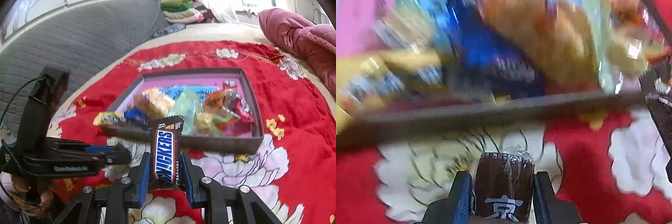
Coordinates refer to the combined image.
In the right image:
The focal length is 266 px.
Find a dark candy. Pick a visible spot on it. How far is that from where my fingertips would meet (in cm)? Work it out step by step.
Where the fingertips would meet: pixel (504, 180), depth ≈ 13.1 cm
Dark candy: pixel (505, 188), depth ≈ 10.6 cm
Forward = object depth - fingertip depth = 10.6 - 13.1 = -2.5 cm
Right of the fingertips ≈ 0.0 cm
Down from the fingertips ≈ -0.3 cm
Total distance = √(forward² + right² + down²) = √((-2.5)² + 0.0² + (-0.3)²) = 2.5 cm
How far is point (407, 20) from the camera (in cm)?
14.6
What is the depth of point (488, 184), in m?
0.107
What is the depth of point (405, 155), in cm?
13.1
